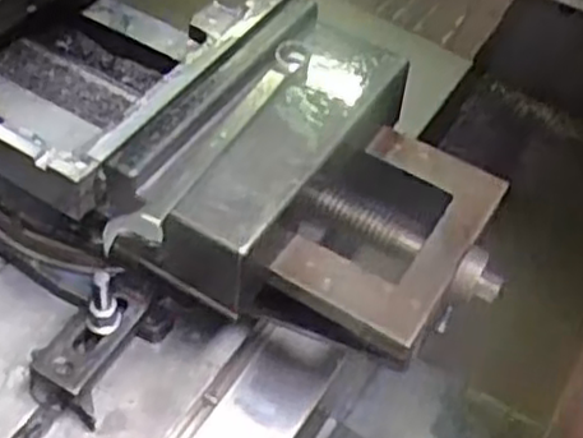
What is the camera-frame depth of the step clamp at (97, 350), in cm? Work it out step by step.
Opposite edges: (146, 279), (49, 406)
Real size across the view ≈ 14.0 cm
Size in the image = sqrt((146 - 49)^2 + (406 - 279)^2) = 160 px
Focal length ≈ 880 px
Distance = focal length * real size / size in the image = 880 * 14.0 / 160 = 77.0 cm
